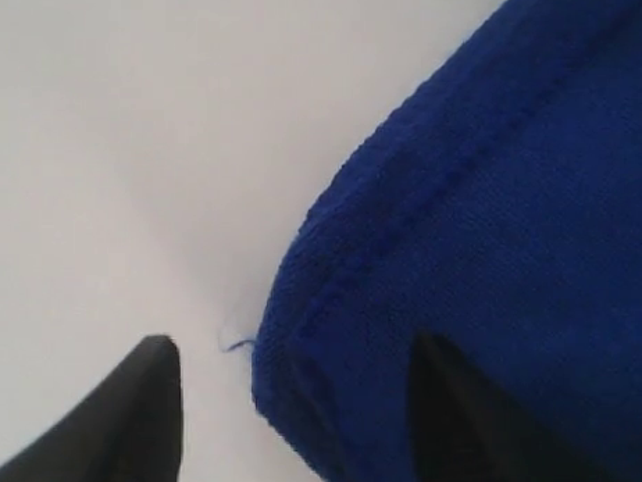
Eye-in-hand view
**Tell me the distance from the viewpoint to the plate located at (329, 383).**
I'd need a view that shows the plate, and this one doesn't.

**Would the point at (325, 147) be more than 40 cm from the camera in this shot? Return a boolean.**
False

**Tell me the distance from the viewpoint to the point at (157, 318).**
About 19.7 cm from the camera.

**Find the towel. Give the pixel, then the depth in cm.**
(563, 175), 16.2 cm

